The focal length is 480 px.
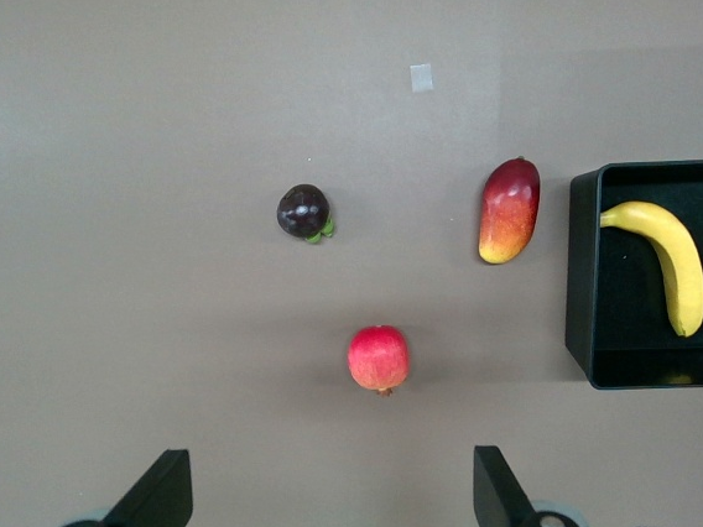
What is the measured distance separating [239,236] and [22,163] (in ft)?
0.95

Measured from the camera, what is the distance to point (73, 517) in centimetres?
69.1

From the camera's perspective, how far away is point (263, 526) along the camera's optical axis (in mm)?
671

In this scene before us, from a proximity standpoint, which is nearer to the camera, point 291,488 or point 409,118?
point 409,118

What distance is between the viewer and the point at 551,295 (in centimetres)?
59.4

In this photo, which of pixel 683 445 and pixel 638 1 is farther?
pixel 683 445

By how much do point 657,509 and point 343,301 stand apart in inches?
20.16

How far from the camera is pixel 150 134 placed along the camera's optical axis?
0.60m

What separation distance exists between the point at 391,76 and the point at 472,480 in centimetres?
53.3

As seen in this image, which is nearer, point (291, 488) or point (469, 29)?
point (469, 29)

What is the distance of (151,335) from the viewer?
0.64 meters

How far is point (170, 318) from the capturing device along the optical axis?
0.63 metres

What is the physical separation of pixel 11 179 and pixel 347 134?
0.43m

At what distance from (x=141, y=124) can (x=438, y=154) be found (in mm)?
365

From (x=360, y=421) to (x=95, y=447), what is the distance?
376 mm

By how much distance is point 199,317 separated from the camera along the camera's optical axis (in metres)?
0.63

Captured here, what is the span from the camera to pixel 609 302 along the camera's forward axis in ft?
1.93

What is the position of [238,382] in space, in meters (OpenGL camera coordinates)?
(-0.151, -0.160, -0.641)

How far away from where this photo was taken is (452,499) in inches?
25.32

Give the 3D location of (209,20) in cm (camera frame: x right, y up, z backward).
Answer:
(-16.7, 28.6, -57.4)

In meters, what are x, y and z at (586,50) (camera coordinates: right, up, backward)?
(0.271, 0.246, -0.549)
